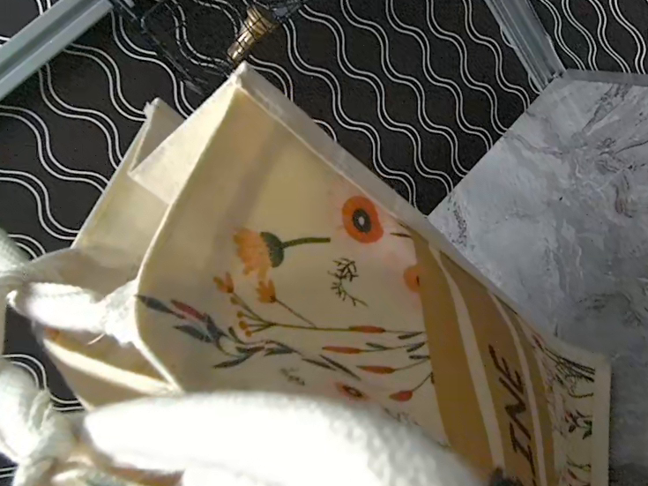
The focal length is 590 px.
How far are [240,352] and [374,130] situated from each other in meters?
0.542

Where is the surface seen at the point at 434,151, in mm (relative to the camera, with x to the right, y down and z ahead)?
(148, -115, 774)

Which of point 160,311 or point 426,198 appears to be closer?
point 160,311

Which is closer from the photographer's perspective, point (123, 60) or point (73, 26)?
point (73, 26)

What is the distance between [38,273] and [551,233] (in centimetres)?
40.7

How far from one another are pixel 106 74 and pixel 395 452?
626 mm

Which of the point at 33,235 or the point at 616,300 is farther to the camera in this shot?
the point at 33,235

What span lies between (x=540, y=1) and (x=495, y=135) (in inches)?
7.14

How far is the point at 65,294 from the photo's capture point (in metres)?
0.304

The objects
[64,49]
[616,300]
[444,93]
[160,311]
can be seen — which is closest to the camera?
[160,311]

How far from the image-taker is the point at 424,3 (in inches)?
28.26

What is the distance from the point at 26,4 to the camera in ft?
1.981

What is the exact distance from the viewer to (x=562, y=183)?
573mm

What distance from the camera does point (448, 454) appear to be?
0.275ft

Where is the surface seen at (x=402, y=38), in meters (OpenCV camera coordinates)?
(0.099, -0.241, 0.722)

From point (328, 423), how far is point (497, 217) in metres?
0.556

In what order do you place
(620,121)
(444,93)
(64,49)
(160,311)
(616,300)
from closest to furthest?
(160,311)
(616,300)
(620,121)
(64,49)
(444,93)

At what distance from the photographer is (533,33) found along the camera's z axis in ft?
2.442

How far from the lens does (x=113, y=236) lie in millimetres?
329

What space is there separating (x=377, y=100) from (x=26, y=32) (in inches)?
14.00

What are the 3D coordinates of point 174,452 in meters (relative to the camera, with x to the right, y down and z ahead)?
(-0.027, 0.038, 0.130)

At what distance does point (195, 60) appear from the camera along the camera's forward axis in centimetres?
65.8

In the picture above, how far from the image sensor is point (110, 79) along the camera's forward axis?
2.112ft
